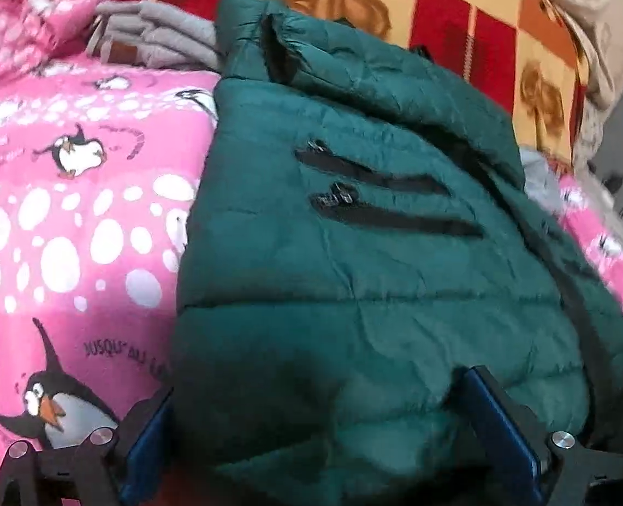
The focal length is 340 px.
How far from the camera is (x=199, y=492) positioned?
0.075 metres

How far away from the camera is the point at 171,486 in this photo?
0.256 ft

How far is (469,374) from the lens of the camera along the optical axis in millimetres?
95

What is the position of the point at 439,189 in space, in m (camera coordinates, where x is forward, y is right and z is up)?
(0.204, 0.082, 0.042)

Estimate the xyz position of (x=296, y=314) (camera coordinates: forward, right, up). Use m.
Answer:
(0.098, -0.004, -0.018)

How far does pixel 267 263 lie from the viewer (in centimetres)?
10.9

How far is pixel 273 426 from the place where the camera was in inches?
3.01

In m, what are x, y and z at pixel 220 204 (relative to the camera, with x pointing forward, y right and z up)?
(0.128, -0.036, 0.019)

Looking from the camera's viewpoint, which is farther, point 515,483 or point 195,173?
point 195,173

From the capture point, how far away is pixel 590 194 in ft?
2.147

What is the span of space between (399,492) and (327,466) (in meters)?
0.025

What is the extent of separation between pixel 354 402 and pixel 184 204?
105 millimetres

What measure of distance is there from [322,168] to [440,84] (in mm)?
278

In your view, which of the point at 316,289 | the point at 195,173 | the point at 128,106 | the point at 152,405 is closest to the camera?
the point at 152,405

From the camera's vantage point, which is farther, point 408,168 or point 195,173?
point 408,168

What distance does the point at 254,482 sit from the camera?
7.0 cm

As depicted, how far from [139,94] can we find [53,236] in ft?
0.553

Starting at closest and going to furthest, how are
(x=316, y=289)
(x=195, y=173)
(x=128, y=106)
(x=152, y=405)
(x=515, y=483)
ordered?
(x=515, y=483) < (x=152, y=405) < (x=316, y=289) < (x=195, y=173) < (x=128, y=106)

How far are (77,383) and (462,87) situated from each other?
1.584 feet

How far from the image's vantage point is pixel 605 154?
81.6cm

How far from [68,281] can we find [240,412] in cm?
8.1

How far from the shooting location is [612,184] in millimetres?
761

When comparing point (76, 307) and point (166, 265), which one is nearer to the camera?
point (76, 307)
